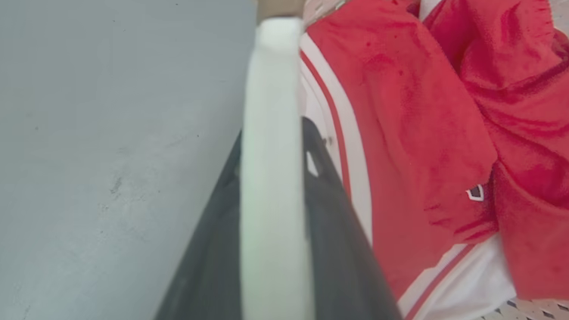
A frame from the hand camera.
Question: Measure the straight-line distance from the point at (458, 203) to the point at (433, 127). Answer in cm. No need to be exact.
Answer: About 6cm.

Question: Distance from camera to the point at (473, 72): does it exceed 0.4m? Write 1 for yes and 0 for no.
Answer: 0

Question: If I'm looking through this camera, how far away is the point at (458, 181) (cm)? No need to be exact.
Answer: About 22cm.

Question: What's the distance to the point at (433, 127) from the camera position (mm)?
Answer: About 209mm.

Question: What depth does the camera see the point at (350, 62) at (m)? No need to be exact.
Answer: About 0.21m.

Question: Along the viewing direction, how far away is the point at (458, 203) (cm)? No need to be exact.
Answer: About 23cm.

